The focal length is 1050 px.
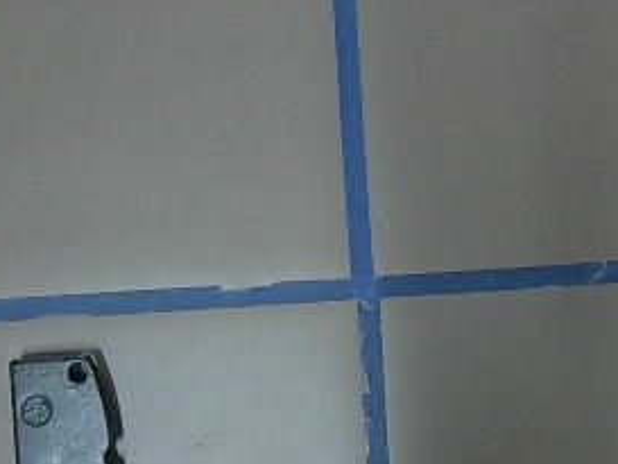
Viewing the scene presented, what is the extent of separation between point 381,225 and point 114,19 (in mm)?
147

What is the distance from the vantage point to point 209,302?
0.472 meters

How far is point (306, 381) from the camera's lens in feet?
1.533

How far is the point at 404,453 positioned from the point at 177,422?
0.332 feet

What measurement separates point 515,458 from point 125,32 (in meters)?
0.254

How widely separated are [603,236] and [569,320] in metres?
0.040

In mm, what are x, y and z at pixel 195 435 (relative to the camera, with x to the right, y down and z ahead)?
(-50, 90, 472)

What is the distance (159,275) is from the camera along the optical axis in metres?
0.475

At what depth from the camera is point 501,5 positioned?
18.21 inches

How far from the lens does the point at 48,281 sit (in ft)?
1.574

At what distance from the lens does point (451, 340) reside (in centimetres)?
46.1

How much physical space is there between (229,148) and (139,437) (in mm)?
134

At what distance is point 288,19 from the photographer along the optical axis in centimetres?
47.2

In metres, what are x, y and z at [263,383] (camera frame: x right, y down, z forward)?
(-0.020, 0.067, 0.469)

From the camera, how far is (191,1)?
0.476 metres

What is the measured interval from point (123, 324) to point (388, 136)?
143mm

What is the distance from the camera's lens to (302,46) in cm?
47.1

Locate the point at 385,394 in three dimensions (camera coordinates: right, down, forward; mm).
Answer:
(34, 72, 464)
